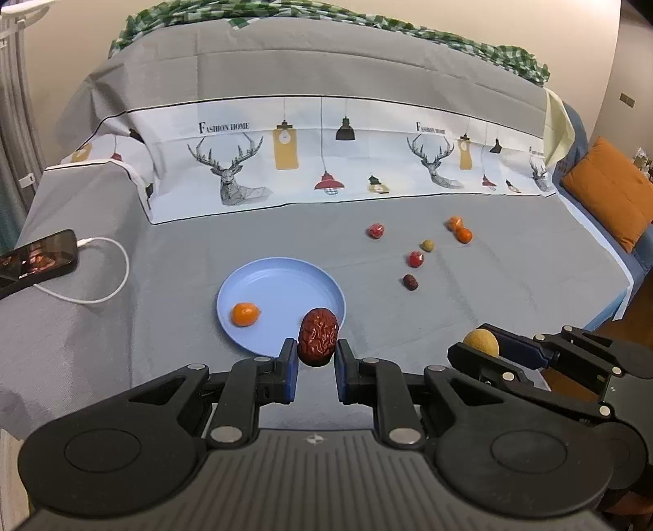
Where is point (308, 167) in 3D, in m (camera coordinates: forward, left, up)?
(0.764, 0.025, 0.274)

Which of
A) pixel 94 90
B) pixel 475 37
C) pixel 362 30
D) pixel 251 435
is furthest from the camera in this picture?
pixel 475 37

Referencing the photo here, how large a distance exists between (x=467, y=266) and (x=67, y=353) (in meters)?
0.71

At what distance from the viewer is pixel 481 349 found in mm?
172

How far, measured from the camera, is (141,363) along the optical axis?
14.65 inches

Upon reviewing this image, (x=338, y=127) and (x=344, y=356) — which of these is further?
(x=338, y=127)

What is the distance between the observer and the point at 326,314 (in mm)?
160

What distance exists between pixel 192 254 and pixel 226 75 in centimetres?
44.7

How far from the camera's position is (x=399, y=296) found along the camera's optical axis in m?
0.53

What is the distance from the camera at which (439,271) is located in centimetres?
59.1

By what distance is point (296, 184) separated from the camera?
74.3 centimetres

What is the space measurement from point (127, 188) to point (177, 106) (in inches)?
10.29

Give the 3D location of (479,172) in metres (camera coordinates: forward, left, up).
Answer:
(0.936, -0.576, 0.355)

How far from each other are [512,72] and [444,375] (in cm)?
129.6

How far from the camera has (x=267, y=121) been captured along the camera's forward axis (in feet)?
2.27

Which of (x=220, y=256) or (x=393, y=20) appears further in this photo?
(x=393, y=20)

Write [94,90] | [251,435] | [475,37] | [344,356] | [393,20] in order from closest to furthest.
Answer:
[251,435] → [344,356] → [94,90] → [393,20] → [475,37]

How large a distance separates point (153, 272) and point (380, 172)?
643 millimetres

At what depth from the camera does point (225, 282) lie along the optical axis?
0.47 m

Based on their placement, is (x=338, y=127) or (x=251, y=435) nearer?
(x=251, y=435)

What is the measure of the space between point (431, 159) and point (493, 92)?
39.3cm

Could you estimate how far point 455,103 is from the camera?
31.52 inches

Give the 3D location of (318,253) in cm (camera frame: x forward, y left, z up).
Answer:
(59.2, -0.1, 3.7)
